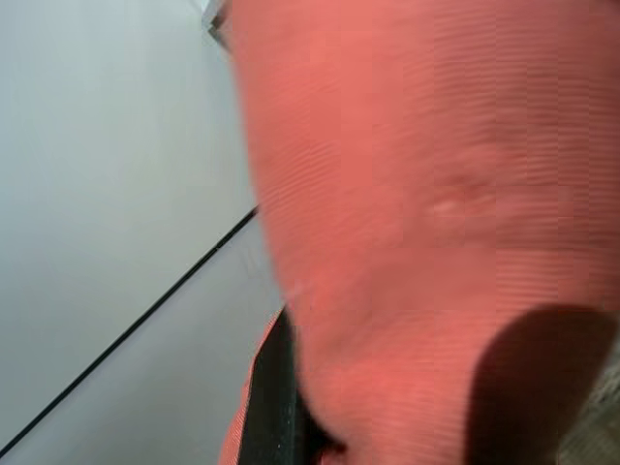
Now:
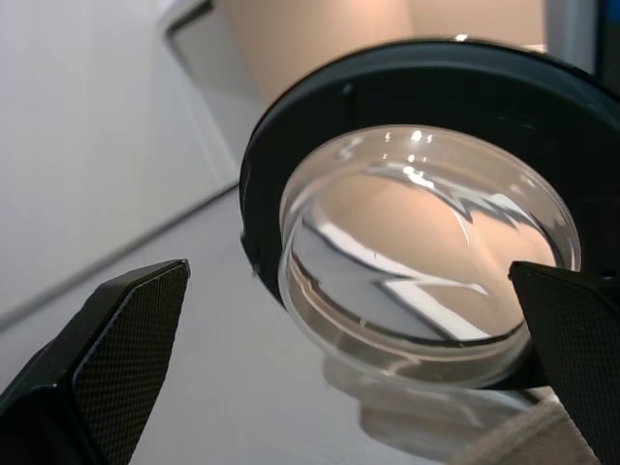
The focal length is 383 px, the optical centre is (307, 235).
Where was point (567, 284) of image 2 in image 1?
on the gripper
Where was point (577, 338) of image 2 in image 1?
on the gripper
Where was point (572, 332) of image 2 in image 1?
on the gripper
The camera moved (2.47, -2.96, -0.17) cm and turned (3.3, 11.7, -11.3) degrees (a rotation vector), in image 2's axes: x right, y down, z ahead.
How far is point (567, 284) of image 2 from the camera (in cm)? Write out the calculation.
Same point in image 1: it moves with the camera, so can't triangulate
Estimated depth ≈ 10.3 cm
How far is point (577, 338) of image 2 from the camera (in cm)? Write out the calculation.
Same point in image 1: it moves with the camera, so can't triangulate
Estimated depth ≈ 9.9 cm
